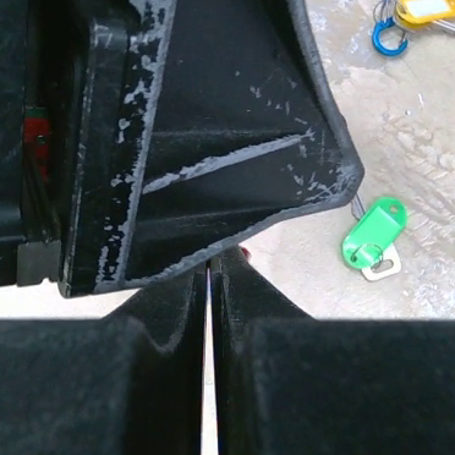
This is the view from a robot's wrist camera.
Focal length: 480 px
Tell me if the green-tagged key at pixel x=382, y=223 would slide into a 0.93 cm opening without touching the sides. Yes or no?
No.
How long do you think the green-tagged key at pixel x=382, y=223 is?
4.9 cm.
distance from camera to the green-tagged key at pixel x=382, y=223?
28.1 cm.
